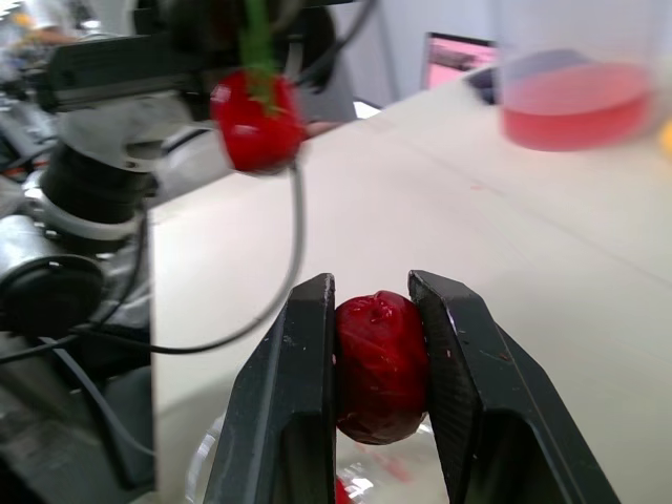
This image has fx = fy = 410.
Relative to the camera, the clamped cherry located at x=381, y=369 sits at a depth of seven centimetres.
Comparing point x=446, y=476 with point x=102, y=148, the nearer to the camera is point x=446, y=476.
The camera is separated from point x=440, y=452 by seven centimetres.
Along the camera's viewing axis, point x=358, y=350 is eight centimetres out.
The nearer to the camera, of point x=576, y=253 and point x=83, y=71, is point x=83, y=71.
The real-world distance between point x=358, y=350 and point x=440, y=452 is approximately two centimetres.
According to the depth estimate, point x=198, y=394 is thirty-four centimetres from the camera.
